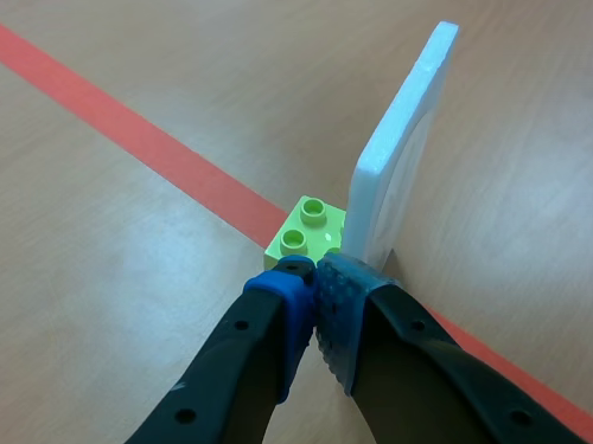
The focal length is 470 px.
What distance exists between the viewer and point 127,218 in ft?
0.597

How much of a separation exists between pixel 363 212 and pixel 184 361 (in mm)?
87

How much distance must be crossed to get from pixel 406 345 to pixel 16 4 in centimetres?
28.1

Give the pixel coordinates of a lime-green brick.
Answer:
(305, 229)

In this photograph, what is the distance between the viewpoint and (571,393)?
0.158 metres

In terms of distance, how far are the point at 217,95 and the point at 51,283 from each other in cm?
11.6

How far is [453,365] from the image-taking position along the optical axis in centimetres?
7.6

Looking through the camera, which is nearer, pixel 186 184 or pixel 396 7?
pixel 186 184

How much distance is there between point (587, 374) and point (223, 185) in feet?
0.503

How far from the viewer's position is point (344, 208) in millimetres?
195

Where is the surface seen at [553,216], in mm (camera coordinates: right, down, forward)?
(110, -2, 203)

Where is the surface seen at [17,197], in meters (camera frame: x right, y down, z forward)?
(-0.112, -0.010, 0.183)

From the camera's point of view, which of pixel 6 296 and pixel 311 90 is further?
pixel 311 90

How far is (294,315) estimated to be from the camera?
106 millimetres

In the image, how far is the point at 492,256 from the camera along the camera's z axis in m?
0.188

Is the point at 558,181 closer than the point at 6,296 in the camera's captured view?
No

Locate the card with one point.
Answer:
(400,188)

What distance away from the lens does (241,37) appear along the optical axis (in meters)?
0.254

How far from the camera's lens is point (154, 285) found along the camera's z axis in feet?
0.546
